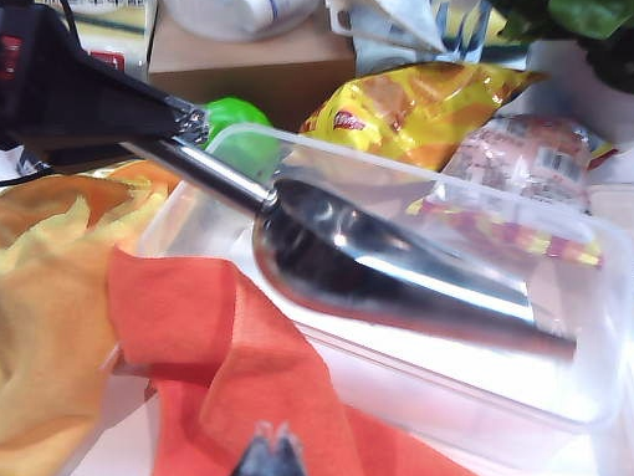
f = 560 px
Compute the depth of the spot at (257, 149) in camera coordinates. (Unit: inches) Roughly 16.5 in.
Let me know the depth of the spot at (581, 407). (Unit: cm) Roughly 37.6 cm.
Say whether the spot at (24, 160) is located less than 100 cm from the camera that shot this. Yes.
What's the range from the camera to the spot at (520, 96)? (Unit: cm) Roughly 47.0 cm.
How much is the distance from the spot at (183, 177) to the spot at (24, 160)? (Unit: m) Roughly 0.302 m.
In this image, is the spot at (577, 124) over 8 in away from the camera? Yes.
